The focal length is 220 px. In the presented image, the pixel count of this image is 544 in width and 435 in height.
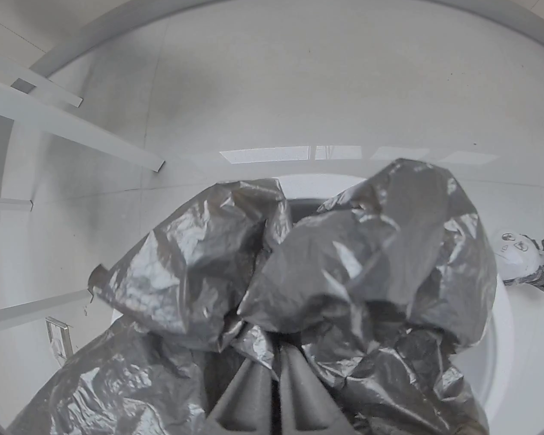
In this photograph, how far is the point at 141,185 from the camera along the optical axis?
381 millimetres

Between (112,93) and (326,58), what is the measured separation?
0.476 m

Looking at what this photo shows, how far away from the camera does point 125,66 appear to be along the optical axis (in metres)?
0.419

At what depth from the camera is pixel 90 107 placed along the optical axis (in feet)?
1.400

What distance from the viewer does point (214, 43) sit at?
384 millimetres

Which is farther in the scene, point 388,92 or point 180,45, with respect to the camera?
point 180,45

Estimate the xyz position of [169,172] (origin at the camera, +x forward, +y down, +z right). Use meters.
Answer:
(0.372, -0.081, -0.182)

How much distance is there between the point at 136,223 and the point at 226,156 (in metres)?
0.211

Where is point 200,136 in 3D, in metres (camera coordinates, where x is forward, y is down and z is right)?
(0.369, -0.143, -0.125)

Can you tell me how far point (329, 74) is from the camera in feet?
1.127

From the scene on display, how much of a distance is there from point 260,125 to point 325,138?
0.108 meters

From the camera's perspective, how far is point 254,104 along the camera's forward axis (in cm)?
35.8

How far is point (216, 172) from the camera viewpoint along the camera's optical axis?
0.358 metres

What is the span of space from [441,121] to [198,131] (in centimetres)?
42.4

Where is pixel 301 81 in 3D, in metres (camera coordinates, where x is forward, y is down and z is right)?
(0.350, -0.234, 0.050)

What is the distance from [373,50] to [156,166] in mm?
446

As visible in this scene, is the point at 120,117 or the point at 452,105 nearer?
the point at 452,105

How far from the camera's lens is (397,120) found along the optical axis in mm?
321

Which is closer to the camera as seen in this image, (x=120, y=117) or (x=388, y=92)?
(x=388, y=92)

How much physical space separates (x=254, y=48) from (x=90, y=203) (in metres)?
0.463

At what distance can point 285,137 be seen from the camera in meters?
0.346
